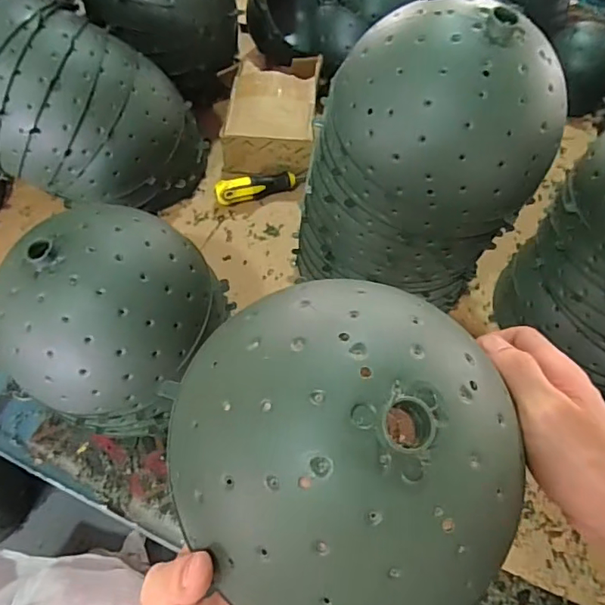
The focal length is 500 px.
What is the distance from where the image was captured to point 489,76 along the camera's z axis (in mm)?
368

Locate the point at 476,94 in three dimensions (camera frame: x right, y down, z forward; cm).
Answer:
(12.7, -15.2, 36.9)

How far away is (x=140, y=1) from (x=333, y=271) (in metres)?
0.41

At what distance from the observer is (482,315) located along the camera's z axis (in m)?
0.62

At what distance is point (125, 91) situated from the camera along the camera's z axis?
0.56 metres

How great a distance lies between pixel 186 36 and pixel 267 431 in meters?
0.61

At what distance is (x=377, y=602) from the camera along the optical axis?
0.718 feet

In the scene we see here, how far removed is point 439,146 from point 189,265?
239 millimetres

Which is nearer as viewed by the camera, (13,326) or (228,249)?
(13,326)

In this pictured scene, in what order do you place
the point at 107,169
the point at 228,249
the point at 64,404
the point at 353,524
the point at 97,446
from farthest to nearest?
the point at 228,249 > the point at 107,169 > the point at 97,446 > the point at 64,404 > the point at 353,524

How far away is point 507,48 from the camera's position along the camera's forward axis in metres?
0.37

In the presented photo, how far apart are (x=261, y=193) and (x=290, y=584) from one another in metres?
0.54

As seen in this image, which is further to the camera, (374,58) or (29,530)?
(29,530)

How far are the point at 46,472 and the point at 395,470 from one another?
0.42 metres

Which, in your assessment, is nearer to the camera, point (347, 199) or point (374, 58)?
point (374, 58)

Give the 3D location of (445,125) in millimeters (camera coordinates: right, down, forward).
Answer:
(107, -132, 375)

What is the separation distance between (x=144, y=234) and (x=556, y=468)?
358 mm

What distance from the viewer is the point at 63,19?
550 mm

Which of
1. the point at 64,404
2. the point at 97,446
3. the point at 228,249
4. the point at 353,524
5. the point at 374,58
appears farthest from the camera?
the point at 228,249

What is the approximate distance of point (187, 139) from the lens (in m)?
0.67

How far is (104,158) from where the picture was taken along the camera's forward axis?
1.880ft

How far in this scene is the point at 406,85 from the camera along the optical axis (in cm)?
38.0

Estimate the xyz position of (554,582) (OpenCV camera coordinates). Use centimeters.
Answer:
(23.0, 25.6, 46.0)
